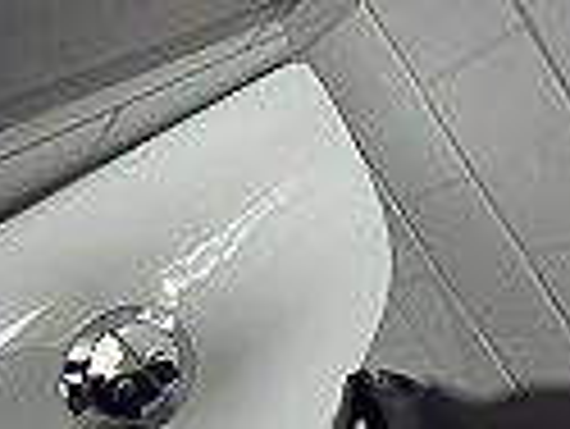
the spot at [307, 134] distance from lens (inches): 12
the spot at [52, 408] to the spot at [257, 162] dist (inches): 7
viewer distance to the spot at [257, 162] (inches): 11
